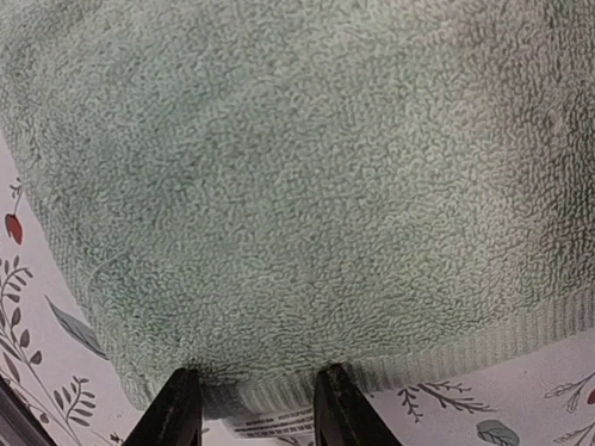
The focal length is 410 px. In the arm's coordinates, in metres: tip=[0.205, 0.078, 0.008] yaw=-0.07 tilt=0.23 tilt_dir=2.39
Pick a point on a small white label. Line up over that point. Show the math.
Small white label: pixel (299, 422)
Spot straight below the gripper: (258, 379)
Error right in the picture ≈ 0.011 m
Error up in the picture ≈ -0.019 m
Picture right, in the arm's axes = (cos(yaw), sin(yaw)) = (cos(-0.07), sin(-0.07)) = (0.998, -0.070)
Picture up, in the arm's axes = (-sin(yaw), cos(yaw)) = (0.070, 0.998)
Move = error right × picture right + error up × picture up = 0.011 × (0.998, -0.070) + (-0.019) × (0.070, 0.998) = (0.010, -0.020) m
New position = tip + move = (0.205, 0.078) + (0.010, -0.020) = (0.215, 0.058) m
Distance to move = √(0.010² + (-0.020)²) = 0.022 m
Already lined up (within 0.02 m)? 0.022 ≥ 0.02, so no
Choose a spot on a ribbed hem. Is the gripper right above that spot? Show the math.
Ribbed hem: pixel (564, 316)
Spot straight below the gripper: (258, 379)
Error right in the picture ≈ 0.077 m
Error up in the picture ≈ 0.020 m
Picture right, in the arm's axes = (cos(yaw), sin(yaw)) = (cos(-0.07), sin(-0.07)) = (0.998, -0.070)
Picture up, in the arm's axes = (-sin(yaw), cos(yaw)) = (0.070, 0.998)
Move = error right × picture right + error up × picture up = 0.077 × (0.998, -0.070) + 0.020 × (0.070, 0.998) = (0.078, 0.015) m
New position = tip + move = (0.205, 0.078) + (0.078, 0.015) = (0.283, 0.093) m
Distance to move = √(0.078² + 0.015²) = 0.079 m
Lined up (within 0.02 m)? 0.079 ≥ 0.02, so no
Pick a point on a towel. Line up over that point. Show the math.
Towel: pixel (317, 128)
Spot straight below the gripper: (258, 379)
Error right in the picture ≈ 0.012 m
Error up in the picture ≈ 0.064 m
Picture right, in the arm's axes = (cos(yaw), sin(yaw)) = (cos(-0.07), sin(-0.07)) = (0.998, -0.070)
Picture up, in the arm's axes = (-sin(yaw), cos(yaw)) = (0.070, 0.998)
Move = error right × picture right + error up × picture up = 0.012 × (0.998, -0.070) + 0.064 × (0.070, 0.998) = (0.016, 0.063) m
New position = tip + move = (0.205, 0.078) + (0.016, 0.063) = (0.221, 0.141) m
Distance to move = √(0.016² + 0.063²) = 0.065 m
Already lined up (within 0.02 m)? 0.065 ≥ 0.02, so no
